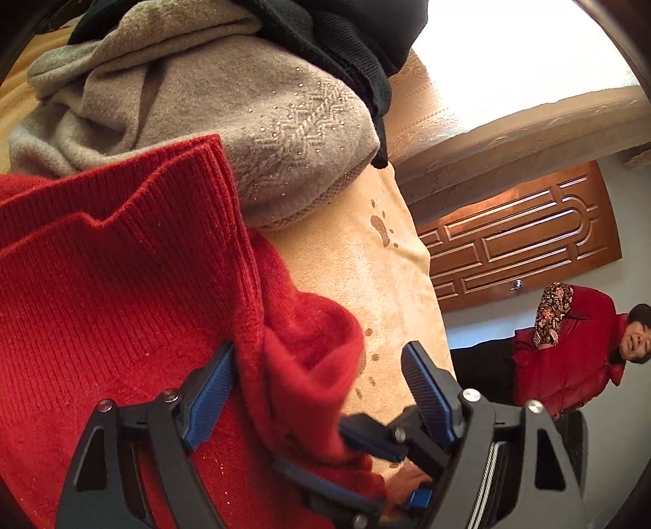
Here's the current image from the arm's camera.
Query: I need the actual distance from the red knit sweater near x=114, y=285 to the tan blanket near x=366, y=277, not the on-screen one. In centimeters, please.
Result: 20.9 centimetres
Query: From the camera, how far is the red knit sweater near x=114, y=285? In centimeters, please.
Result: 8.4 centimetres
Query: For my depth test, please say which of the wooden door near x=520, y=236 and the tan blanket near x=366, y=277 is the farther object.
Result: the wooden door
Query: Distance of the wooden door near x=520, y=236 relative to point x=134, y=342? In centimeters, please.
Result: 202.0 centimetres
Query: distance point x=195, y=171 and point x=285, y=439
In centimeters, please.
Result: 11.5 centimetres
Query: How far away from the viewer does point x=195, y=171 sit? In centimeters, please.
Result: 7.6 centimetres
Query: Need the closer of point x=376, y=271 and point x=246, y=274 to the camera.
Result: point x=246, y=274
